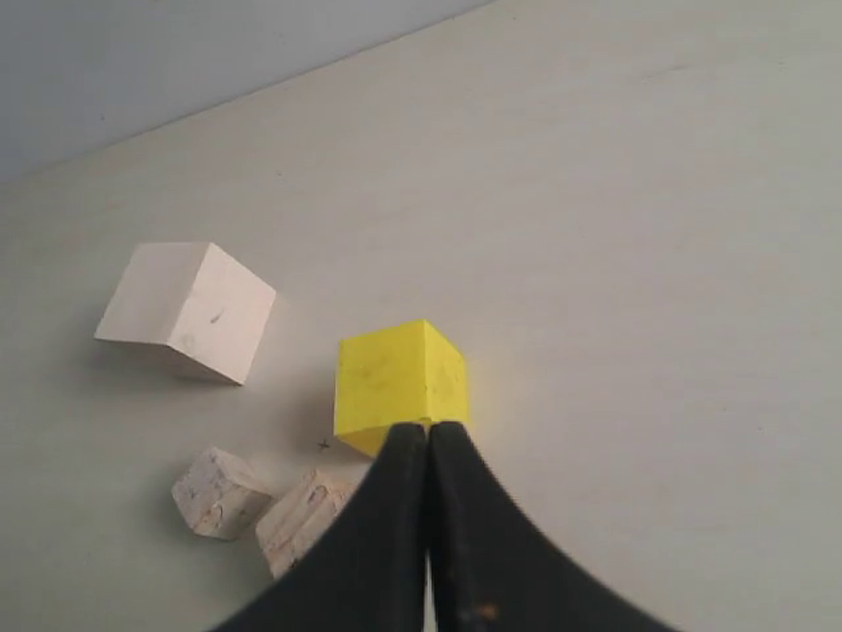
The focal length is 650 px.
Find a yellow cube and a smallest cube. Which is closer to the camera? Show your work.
Yellow cube: pixel (399, 374), depth ≈ 36.1 cm
Smallest cube: pixel (220, 497), depth ≈ 40.5 cm
Compare the depths: 36.1 < 40.5
Closer to the camera: yellow cube
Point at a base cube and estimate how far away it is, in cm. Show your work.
Location: (188, 306)
Endpoints: (123, 277), (260, 337)
Size in the image = sqrt((260 - 123)^2 + (337 - 277)^2) = 150 px
Actual size ≈ 10.6 cm
Depth = focal length * actual size / size in the image = 650 * 10.6 / 150 = 45.9 cm
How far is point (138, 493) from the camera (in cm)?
49.2
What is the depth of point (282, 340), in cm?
49.5
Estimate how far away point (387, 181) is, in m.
0.521
